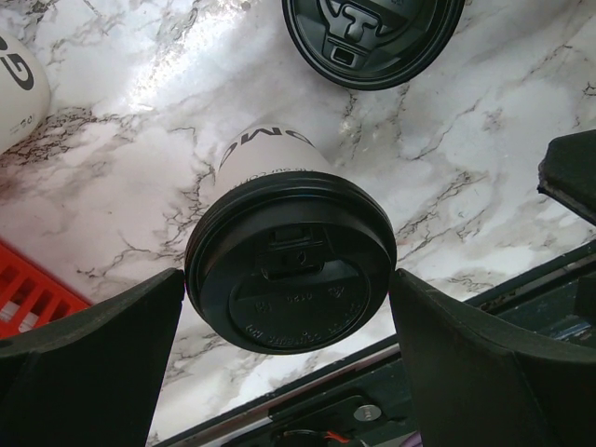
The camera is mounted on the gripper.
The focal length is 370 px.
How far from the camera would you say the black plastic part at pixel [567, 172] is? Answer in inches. about 3.3 inches
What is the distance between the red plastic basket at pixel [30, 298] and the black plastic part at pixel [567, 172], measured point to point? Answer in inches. about 12.4 inches
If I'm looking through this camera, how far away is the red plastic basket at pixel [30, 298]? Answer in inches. about 10.1 inches
